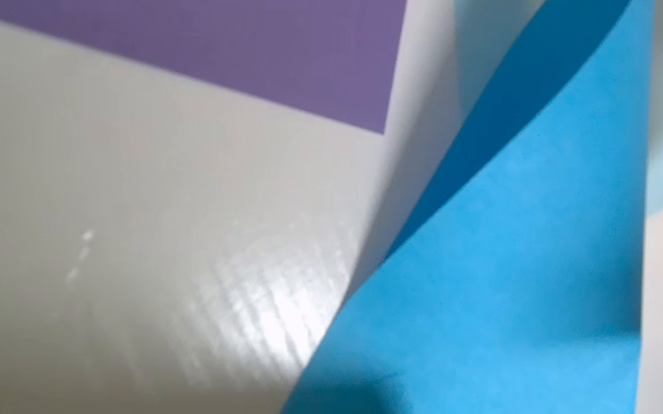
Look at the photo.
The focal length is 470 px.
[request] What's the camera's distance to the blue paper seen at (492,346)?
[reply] The blue paper seen at (492,346) is at a depth of 11.2 centimeters.
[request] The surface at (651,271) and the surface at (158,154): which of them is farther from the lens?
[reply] For the surface at (651,271) versus the surface at (158,154), the deeper object is the surface at (651,271).
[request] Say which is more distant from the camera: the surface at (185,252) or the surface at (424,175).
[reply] For the surface at (185,252) versus the surface at (424,175), the deeper object is the surface at (424,175).
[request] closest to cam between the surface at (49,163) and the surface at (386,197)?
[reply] Of the surface at (49,163) and the surface at (386,197), the one in front from the camera's view is the surface at (49,163).
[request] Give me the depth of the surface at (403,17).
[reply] Measured from the camera, the surface at (403,17) is 8.7 centimeters away.
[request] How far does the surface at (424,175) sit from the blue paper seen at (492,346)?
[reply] The Euclidean distance from the blue paper seen at (492,346) to the surface at (424,175) measures 4.6 centimeters.
